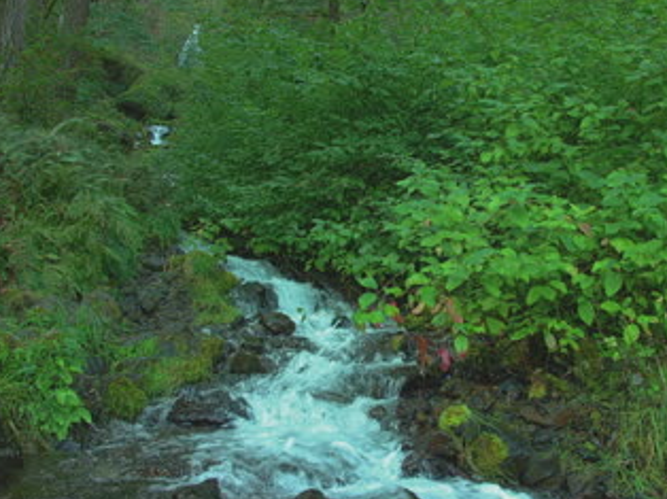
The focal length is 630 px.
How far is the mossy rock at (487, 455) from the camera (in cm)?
438.7
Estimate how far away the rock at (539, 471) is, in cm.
425.8
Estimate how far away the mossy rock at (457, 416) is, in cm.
462.5
